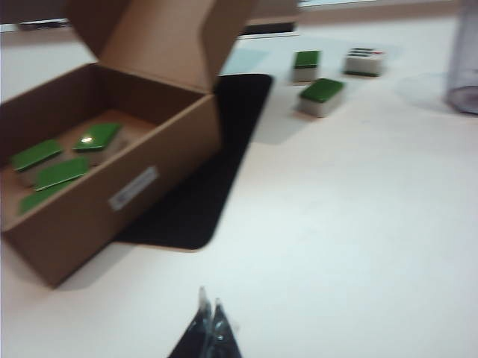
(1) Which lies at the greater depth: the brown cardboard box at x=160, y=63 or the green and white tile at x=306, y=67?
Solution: green and white tile
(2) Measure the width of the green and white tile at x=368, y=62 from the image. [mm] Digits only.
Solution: 42
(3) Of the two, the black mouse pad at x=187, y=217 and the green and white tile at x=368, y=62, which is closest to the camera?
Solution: black mouse pad
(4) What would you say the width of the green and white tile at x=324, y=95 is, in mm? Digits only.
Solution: 47
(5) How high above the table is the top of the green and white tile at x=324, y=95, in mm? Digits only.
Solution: 22
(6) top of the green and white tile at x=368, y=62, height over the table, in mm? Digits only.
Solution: 24
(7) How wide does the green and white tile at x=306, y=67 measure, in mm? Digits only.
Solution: 31
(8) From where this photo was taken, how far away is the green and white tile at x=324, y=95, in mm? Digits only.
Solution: 354
